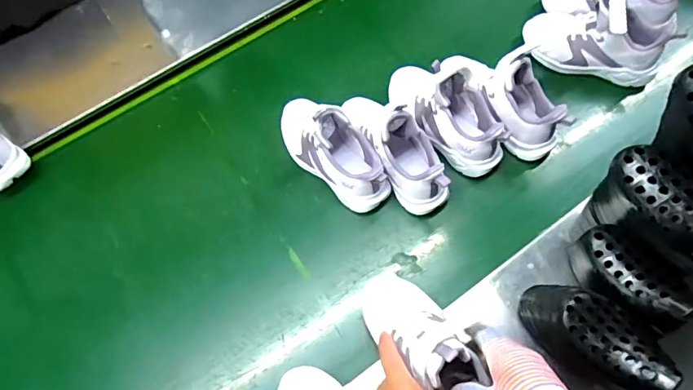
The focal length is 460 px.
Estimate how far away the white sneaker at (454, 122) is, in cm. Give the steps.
Opposite edges: (401, 67), (497, 165)
Physical span across the view ≈ 20.1 cm
Apparent span = √((497 − 401)² + (165 − 67)²) = 137 px
Depth = focal length × physical span / apparent span = 460 × 20.1 / 137 = 67.5 cm
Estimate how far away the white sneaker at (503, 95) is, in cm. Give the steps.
Opposite edges: (455, 54), (546, 155)
Physical span across the view ≈ 19.6 cm
Apparent span = √((546 − 455)² + (155 − 54)²) = 136 px
Depth = focal length × physical span / apparent span = 460 × 19.6 / 136 = 66.3 cm
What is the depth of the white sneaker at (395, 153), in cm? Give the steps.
Opposite edges: (357, 96), (429, 213)
Physical span across the view ≈ 19.3 cm
Apparent span = √((429 − 357)² + (213 − 96)²) = 137 px
Depth = focal length × physical span / apparent span = 460 × 19.3 / 137 = 64.8 cm
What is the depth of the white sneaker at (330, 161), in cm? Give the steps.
Opposite edges: (288, 101), (378, 205)
Physical span across the view ≈ 19.5 cm
Apparent span = √((378 − 288)² + (205 − 101)²) = 138 px
Depth = focal length × physical span / apparent span = 460 × 19.5 / 138 = 65.0 cm
